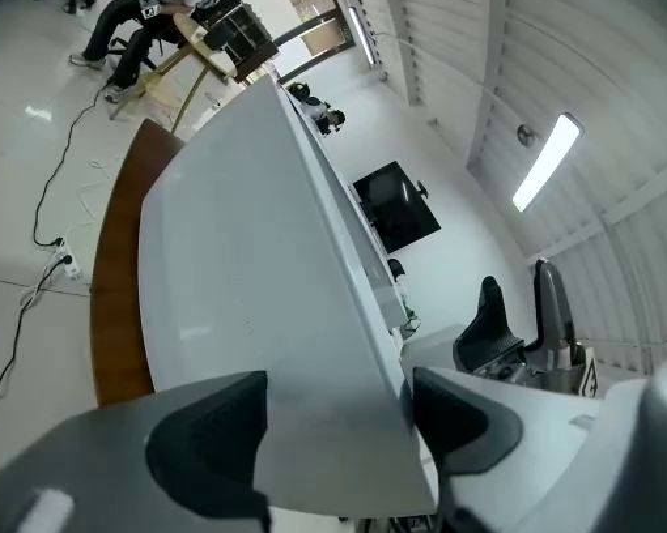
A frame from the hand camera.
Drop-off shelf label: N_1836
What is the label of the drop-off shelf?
N_1836
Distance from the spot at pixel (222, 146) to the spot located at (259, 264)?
approximately 10.8 cm
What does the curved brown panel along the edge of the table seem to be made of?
Wood, or a wood-look material.
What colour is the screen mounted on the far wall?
The screen on the wall is black.
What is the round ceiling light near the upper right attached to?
The light is a long rectangle, not round; it's on the ceiling.
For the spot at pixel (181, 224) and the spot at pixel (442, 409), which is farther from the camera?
the spot at pixel (181, 224)
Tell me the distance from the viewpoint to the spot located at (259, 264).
approximately 11.1 cm
